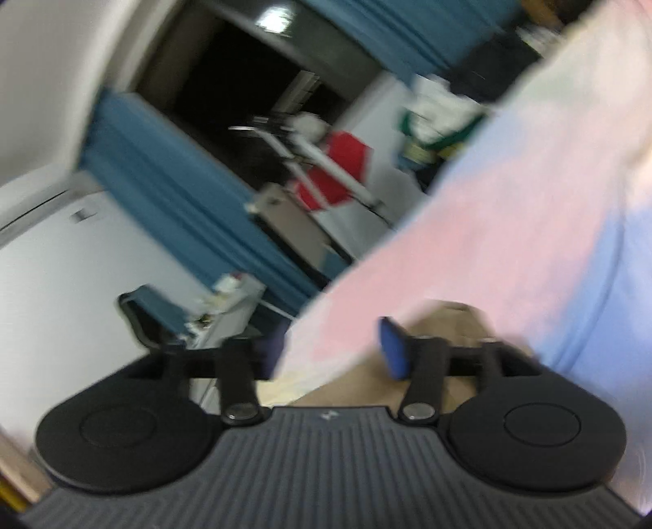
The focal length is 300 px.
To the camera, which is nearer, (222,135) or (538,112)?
(538,112)

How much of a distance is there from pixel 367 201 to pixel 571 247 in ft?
3.11

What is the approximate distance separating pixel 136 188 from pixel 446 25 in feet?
7.23

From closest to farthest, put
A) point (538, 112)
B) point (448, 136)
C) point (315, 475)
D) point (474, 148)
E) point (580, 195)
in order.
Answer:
1. point (315, 475)
2. point (580, 195)
3. point (538, 112)
4. point (474, 148)
5. point (448, 136)

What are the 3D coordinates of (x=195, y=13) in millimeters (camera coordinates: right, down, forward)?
(-891, -1591, 1356)

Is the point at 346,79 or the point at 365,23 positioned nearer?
the point at 365,23

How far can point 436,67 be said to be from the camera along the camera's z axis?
1.26 metres

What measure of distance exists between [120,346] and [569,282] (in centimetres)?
184.0

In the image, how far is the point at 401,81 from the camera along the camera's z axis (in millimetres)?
1346

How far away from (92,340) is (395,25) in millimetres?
2272

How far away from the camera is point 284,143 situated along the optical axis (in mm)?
1125

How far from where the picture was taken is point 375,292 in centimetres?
47.9

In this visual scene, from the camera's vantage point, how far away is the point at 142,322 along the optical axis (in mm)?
1503

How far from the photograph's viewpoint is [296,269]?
1937mm

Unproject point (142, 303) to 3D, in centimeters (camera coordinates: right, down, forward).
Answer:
(-115.1, 30.1, 156.5)

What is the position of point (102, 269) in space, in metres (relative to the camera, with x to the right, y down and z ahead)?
(-1.443, 0.096, 1.511)

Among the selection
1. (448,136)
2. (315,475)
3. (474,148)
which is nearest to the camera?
(315,475)

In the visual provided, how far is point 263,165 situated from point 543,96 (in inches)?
79.85

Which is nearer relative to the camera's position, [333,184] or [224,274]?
[333,184]

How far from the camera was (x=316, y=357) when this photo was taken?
0.49 meters

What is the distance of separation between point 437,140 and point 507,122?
0.67 metres

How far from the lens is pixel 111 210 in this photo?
1804mm

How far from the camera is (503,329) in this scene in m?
0.23
